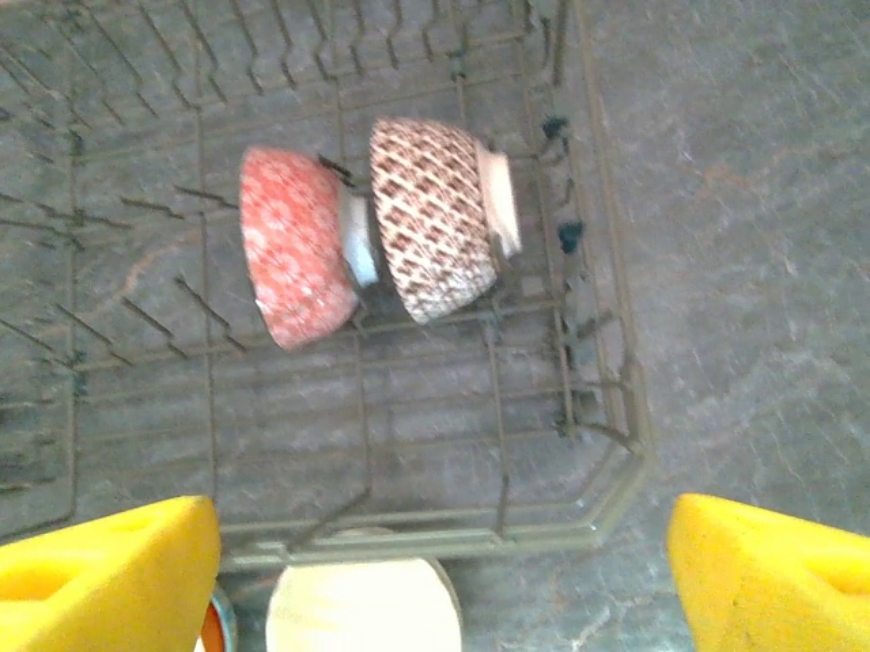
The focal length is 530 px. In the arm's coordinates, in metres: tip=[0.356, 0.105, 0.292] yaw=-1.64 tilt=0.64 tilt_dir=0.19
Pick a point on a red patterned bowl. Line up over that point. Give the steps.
Red patterned bowl: pixel (288, 196)
Where the gripper would land: (517, 439)
Offset right in the picture ≈ -0.102 m
Offset up in the picture ≈ 0.123 m
Picture right, in the arm's axes = (cos(yaw), sin(yaw)) = (cos(-1.64), sin(-1.64)) = (-0.069, -0.998)
Picture up, in the arm's axes = (-sin(yaw), cos(yaw)) = (0.998, -0.069)
Move = offset right * picture right + offset up * picture up = -0.102 * (-0.069, -0.998) + 0.123 * (0.998, -0.069) = (0.130, 0.093) m
Target = tip + move = (0.356, 0.105) + (0.130, 0.093) = (0.486, 0.198) m
Length of the move = sqrt(0.130^2 + 0.093^2) = 0.160 m
Lined up already (within 0.02 m)? 0.160 >= 0.02, so no
